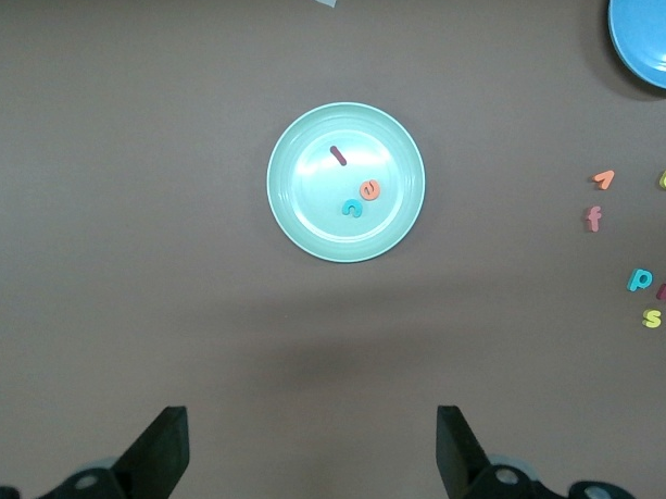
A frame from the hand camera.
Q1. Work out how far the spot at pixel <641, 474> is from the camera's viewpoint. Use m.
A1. 0.586

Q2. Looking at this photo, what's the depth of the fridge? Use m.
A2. not found

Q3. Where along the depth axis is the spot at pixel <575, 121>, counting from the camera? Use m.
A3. 0.542

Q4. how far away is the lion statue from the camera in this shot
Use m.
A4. not in this picture

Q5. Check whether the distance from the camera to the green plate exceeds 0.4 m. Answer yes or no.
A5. yes

